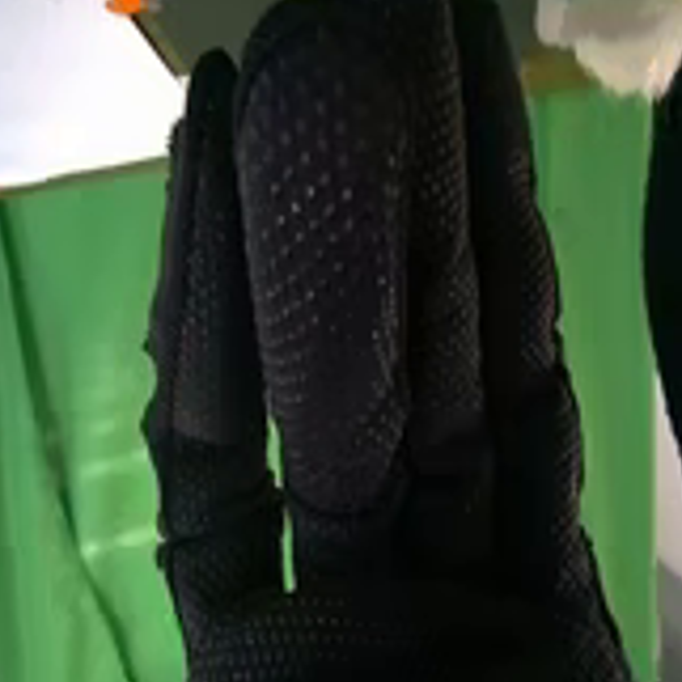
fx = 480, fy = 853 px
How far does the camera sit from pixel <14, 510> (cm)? Looks like 127.9 cm.
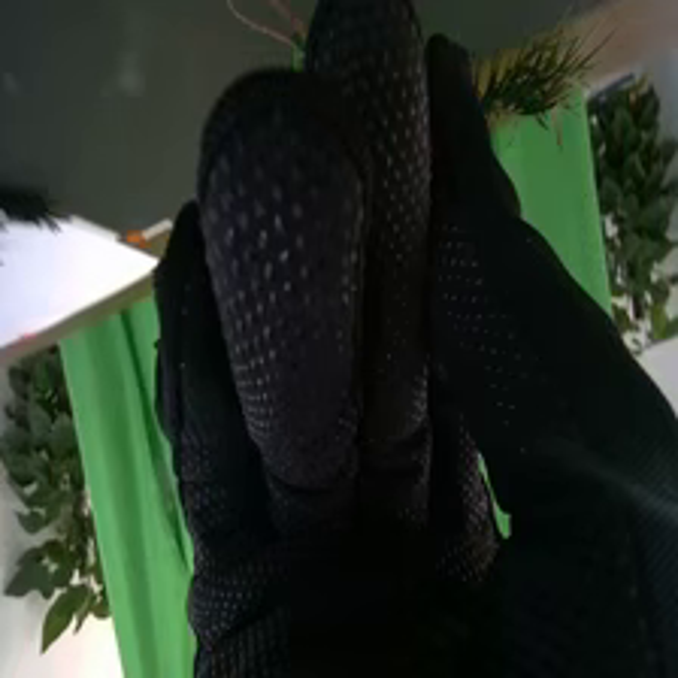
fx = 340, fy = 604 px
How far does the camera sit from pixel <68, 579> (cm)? Looks like 253.1 cm.
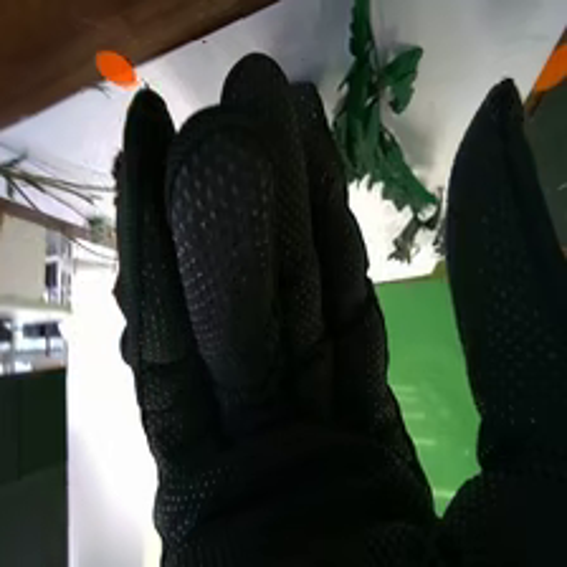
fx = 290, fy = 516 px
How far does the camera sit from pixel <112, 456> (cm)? Looks like 297.3 cm.
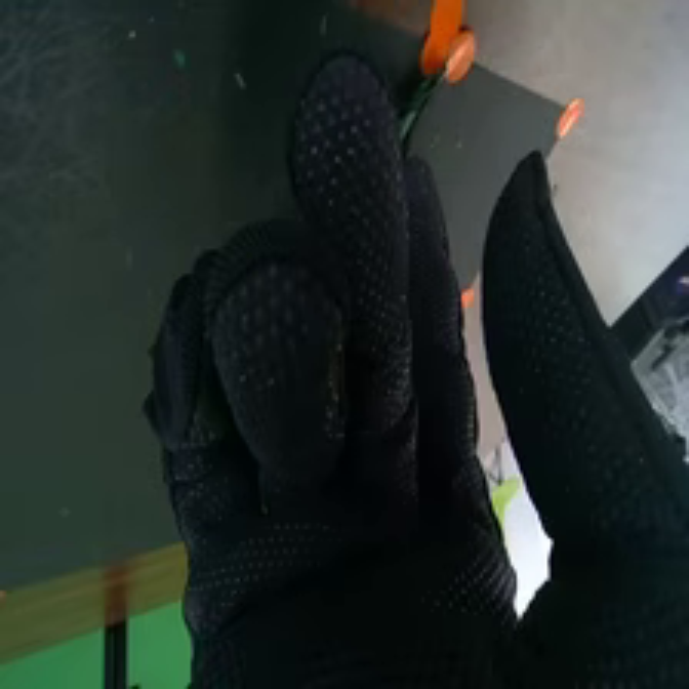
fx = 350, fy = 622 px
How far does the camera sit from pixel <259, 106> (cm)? Looks like 13.5 cm.
